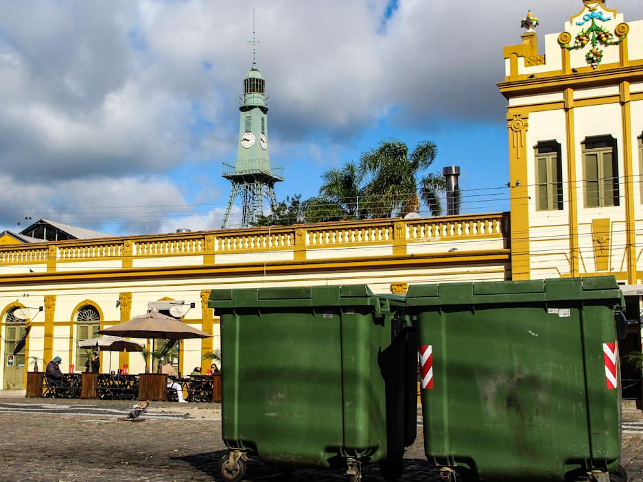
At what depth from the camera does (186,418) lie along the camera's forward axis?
13634 mm

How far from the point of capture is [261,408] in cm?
631

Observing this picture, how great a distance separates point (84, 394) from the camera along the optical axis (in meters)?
18.9

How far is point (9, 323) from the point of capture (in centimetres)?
2592

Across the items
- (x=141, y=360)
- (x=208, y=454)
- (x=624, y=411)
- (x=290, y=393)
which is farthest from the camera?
(x=141, y=360)

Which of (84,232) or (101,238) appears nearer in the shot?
(101,238)

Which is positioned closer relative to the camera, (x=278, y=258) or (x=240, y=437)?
(x=240, y=437)

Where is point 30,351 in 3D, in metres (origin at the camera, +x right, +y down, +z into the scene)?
(-9.83, 3.74, 25.36)

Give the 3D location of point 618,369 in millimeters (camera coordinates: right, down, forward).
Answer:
(2157, 938, 5660)

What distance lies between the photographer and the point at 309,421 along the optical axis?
6138mm

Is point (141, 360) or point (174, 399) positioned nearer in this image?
point (174, 399)

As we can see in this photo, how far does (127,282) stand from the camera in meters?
24.3

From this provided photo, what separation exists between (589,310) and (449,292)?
100 centimetres

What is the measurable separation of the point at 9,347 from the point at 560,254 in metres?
18.2

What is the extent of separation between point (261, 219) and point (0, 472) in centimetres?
3649

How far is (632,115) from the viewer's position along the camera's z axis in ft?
64.5

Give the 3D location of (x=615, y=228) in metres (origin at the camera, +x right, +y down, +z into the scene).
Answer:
(7.40, -0.31, 19.58)

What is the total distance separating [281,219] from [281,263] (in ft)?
64.7

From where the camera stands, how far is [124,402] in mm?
17817

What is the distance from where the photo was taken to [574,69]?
66.4 ft

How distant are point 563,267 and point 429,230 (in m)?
3.67

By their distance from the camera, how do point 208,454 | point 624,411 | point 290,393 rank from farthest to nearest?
1. point 624,411
2. point 208,454
3. point 290,393

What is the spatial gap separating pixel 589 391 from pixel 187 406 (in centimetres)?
1217
